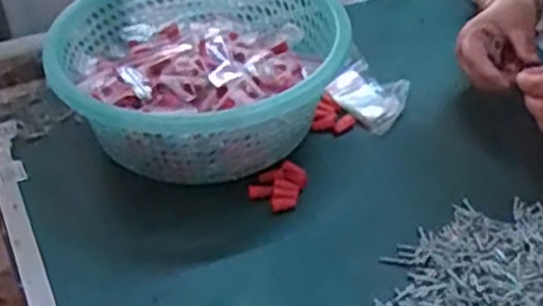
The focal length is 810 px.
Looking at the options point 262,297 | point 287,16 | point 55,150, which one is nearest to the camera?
point 262,297

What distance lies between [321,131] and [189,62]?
15.2cm

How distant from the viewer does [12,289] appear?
1.36 m

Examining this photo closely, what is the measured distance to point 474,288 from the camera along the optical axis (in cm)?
62.2

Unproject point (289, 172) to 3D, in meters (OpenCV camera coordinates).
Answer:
(0.015, 0.018, 0.721)

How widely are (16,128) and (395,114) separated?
1.231ft

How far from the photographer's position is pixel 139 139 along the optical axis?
26.49 inches

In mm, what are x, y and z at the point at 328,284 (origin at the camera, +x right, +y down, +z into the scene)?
(44, 102, 631)

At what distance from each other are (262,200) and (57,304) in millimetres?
195

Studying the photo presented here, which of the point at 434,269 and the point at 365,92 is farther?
the point at 365,92

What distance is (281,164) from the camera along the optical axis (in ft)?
2.38

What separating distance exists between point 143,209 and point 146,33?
8.99 inches

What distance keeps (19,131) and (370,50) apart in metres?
0.37

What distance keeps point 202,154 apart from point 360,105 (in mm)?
191

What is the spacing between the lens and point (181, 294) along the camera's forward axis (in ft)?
2.08

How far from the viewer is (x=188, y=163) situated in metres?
0.70

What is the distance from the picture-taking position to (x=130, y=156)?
70.6 cm

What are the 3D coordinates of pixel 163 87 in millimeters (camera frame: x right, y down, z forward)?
(-94, -57, 698)

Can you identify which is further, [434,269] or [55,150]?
[55,150]

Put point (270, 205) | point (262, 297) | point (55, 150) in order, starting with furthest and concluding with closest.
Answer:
point (55, 150) > point (270, 205) > point (262, 297)

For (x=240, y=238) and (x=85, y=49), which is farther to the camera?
(x=85, y=49)

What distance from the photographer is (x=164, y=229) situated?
0.69m

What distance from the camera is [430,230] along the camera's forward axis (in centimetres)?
67.8
